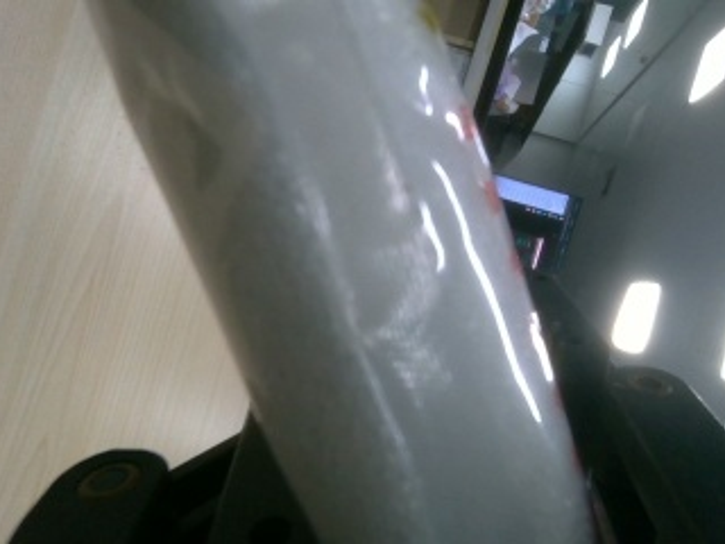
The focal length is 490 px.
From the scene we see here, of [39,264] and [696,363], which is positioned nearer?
[39,264]

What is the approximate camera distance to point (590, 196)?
3776 mm

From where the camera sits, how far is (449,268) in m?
0.060

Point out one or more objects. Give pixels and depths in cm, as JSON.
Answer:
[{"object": "bag", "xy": [372, 295], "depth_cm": 5.8}]

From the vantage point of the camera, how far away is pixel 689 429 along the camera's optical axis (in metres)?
0.059

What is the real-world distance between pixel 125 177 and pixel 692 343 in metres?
3.237

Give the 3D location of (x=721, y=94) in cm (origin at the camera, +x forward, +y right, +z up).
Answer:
(283.4, 219.3, 108.9)

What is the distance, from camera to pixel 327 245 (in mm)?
56

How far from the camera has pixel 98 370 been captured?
33.2cm

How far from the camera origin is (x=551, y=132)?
12.001ft

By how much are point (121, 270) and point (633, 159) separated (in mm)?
3933

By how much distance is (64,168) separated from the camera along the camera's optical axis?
9.97 inches

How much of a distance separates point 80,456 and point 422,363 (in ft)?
1.196

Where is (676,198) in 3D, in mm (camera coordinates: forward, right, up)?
(3035, 2032, 478)

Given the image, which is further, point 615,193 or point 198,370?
point 615,193

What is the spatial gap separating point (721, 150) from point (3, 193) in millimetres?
3485

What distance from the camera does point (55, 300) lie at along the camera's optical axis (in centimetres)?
27.5

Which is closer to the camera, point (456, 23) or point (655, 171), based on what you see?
point (456, 23)
